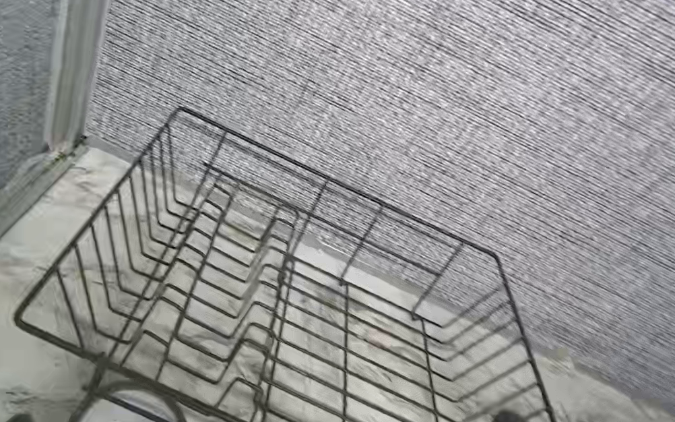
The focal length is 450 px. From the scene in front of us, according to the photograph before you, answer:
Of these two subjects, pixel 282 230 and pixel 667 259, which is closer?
pixel 282 230

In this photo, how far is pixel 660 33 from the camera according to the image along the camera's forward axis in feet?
1.772

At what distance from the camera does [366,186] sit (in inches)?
25.63

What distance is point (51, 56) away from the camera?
486 millimetres

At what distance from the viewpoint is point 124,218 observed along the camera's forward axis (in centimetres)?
49.0

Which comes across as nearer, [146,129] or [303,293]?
[303,293]

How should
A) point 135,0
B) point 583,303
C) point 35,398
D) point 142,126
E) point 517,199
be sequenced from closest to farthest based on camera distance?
point 35,398 < point 135,0 < point 142,126 < point 517,199 < point 583,303

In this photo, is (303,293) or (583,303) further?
(583,303)

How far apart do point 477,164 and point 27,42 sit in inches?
22.22

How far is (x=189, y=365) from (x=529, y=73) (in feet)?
1.579

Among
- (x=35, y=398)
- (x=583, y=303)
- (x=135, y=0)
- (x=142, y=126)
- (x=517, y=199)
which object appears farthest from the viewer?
(x=583, y=303)

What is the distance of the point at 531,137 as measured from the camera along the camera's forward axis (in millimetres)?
605

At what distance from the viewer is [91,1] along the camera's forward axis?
49.4cm

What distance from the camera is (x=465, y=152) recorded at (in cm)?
62.3

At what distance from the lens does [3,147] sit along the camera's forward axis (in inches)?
18.07

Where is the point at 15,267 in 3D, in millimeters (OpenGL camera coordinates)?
(-316, -53, -399)

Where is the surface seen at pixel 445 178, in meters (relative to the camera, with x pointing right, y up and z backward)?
(0.139, 0.042, -0.644)

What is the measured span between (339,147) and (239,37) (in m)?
0.191

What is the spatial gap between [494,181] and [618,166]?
137 millimetres

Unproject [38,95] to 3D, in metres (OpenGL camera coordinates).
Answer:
(-0.364, 0.131, -0.486)

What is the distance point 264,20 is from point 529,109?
33.4 cm

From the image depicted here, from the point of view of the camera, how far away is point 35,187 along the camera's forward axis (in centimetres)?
47.6

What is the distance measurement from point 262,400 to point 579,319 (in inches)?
20.37
